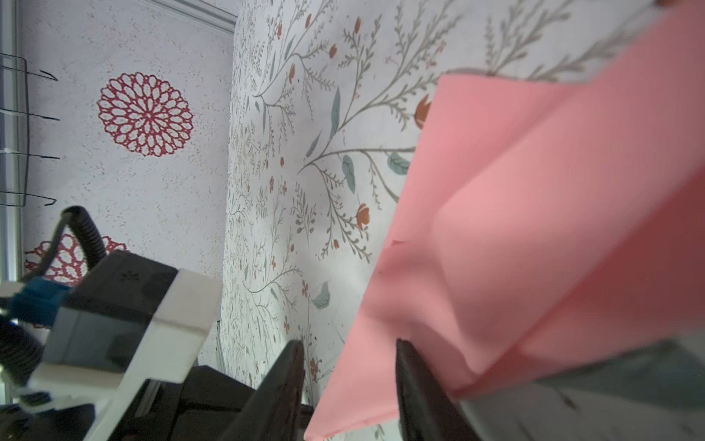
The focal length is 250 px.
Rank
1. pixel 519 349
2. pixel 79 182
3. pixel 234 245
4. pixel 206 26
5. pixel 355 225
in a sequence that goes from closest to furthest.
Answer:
pixel 519 349, pixel 355 225, pixel 234 245, pixel 79 182, pixel 206 26

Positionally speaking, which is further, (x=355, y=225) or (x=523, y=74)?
(x=355, y=225)

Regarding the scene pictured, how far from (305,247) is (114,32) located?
0.683 metres

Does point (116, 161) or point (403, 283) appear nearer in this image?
point (403, 283)

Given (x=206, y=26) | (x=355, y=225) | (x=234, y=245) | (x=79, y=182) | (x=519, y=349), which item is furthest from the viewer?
(x=206, y=26)

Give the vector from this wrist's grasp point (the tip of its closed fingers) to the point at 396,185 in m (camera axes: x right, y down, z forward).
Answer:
(0.020, -0.062, 0.011)

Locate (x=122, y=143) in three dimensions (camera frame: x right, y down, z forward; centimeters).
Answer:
(-50.4, -14.6, 54.3)

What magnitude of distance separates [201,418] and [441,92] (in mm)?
182

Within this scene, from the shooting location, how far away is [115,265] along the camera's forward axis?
0.093m

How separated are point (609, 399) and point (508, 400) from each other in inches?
0.88

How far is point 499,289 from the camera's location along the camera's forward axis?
0.064m

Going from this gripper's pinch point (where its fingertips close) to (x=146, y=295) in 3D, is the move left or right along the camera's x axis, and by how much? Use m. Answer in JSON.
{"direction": "left", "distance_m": 0.075}

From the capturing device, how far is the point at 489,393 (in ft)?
0.233

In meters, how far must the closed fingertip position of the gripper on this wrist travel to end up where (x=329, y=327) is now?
0.060

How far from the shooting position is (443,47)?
0.286 feet

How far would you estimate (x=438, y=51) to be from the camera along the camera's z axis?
89 millimetres

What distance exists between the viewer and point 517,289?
0.200 feet

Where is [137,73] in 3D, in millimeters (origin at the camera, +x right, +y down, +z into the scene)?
(-472, -291, 542)

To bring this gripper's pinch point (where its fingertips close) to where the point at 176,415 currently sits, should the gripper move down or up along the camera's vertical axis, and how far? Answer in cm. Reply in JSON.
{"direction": "down", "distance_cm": 4.5}

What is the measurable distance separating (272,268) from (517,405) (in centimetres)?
23.2

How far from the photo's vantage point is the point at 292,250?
210mm

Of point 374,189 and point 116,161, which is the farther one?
point 116,161

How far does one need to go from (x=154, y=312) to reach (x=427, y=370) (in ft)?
0.314

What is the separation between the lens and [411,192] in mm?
95

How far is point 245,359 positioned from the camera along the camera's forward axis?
362 millimetres

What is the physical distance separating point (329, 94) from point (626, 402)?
0.169 meters

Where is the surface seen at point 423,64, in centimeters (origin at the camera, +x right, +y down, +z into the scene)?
(2.8, -5.4, 9.4)
